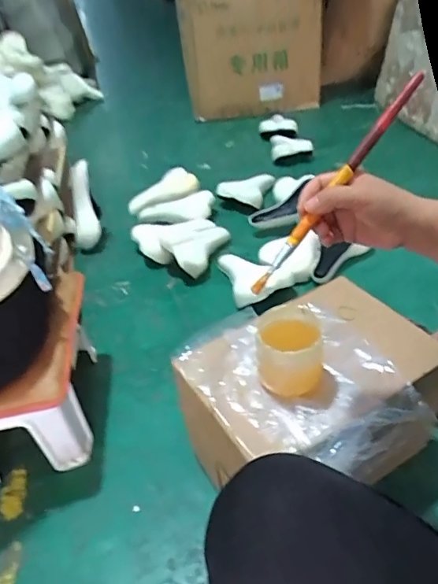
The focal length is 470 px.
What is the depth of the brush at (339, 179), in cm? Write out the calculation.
Opposite edges: (423, 73), (254, 292)
Physical size parallel to the image plane ~ 29.1 cm
Apparent size = sqrt((423 - 254)**2 + (292 - 73)**2) = 277 px
Depth = focal length * physical size / apparent size = 470 * 29.1 / 277 = 49.4 cm
